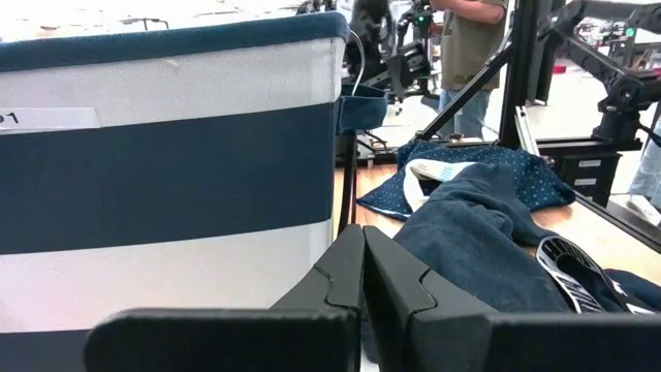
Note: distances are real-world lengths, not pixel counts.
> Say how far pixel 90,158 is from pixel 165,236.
5.2 cm
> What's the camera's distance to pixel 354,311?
5.7 cm
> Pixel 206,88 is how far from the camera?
14.1 cm
